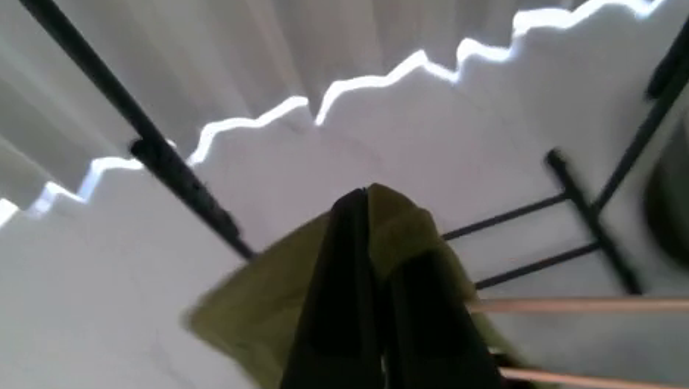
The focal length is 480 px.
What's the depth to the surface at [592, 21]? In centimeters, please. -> Approx. 142.0 centimeters.
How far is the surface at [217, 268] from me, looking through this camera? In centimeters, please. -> Approx. 125.6 centimeters.
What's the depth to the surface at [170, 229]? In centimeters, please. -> Approx. 133.2 centimeters.
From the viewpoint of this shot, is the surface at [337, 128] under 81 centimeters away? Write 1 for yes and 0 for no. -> 0
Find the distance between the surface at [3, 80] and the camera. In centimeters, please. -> Approx. 110.3 centimeters.
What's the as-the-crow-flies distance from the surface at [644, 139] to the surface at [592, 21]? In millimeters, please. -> Approx. 727 millimeters.
